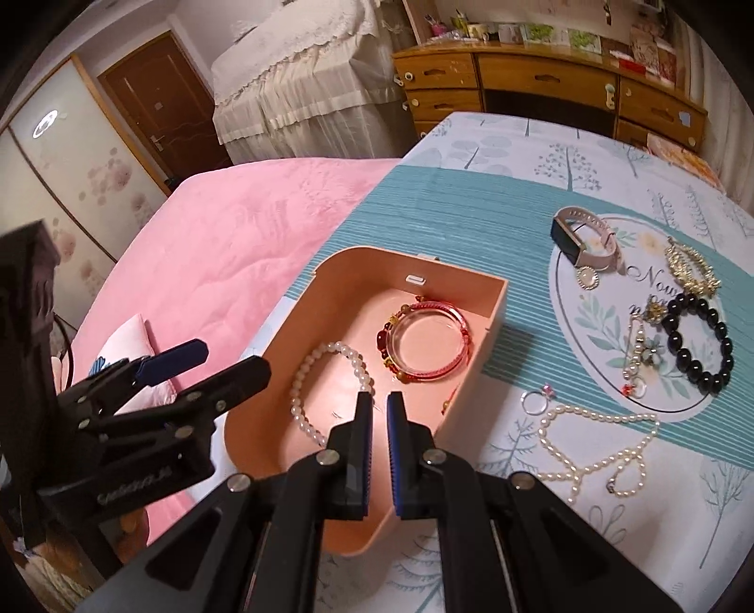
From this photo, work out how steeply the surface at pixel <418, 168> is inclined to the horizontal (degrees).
0°

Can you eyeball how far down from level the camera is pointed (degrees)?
51°

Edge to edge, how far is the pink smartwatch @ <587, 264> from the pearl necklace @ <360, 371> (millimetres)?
179 millimetres

